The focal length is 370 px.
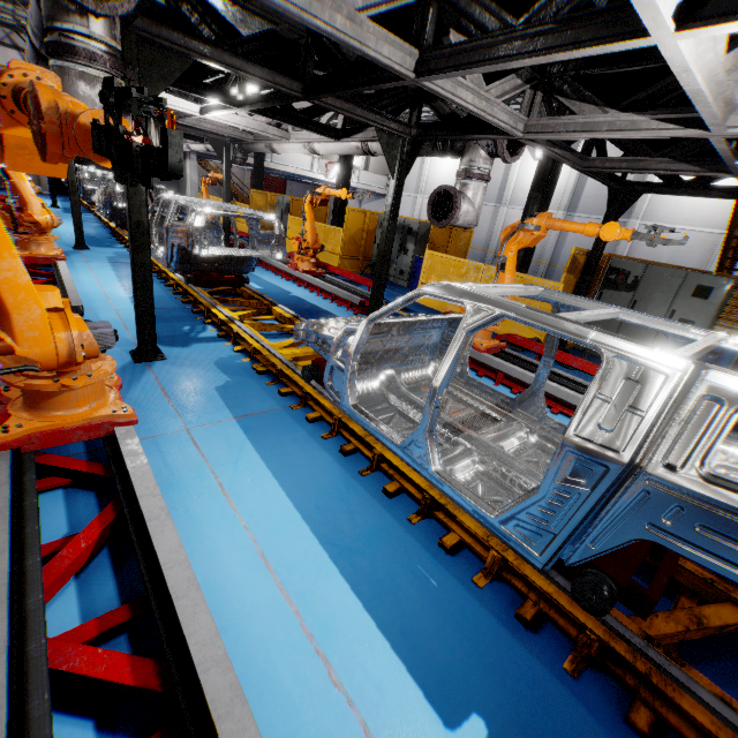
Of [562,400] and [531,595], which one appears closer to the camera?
[531,595]

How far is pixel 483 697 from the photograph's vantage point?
1950 mm

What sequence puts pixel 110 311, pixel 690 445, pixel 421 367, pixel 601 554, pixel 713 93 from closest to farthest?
pixel 690 445, pixel 601 554, pixel 713 93, pixel 421 367, pixel 110 311

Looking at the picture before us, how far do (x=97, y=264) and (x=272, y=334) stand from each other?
570 cm

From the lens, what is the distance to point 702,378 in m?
1.61

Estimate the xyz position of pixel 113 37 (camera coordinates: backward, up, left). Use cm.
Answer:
(-294, 264, 204)

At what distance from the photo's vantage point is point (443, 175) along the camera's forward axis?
28.6m

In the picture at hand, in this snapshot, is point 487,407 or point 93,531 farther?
point 487,407

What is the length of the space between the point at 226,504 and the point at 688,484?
282 cm

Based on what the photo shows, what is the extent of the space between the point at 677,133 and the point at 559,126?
48.2 inches

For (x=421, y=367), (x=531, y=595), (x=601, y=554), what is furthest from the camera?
(x=421, y=367)

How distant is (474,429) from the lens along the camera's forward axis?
12.7 ft

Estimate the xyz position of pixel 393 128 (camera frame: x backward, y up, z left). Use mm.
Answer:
(-5758, 3752, -387)

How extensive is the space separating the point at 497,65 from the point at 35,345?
3.76 meters

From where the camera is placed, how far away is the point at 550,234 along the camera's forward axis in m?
23.0

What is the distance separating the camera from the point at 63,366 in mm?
2467

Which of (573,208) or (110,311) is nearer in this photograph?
(110,311)

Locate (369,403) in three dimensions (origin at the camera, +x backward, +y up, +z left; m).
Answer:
(-3.94, -0.36, -0.01)

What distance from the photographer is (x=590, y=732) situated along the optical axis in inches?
74.2

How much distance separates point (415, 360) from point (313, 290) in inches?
235

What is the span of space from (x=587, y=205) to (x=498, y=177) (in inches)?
257

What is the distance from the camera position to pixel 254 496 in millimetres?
2961

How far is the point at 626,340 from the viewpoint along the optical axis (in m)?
1.88
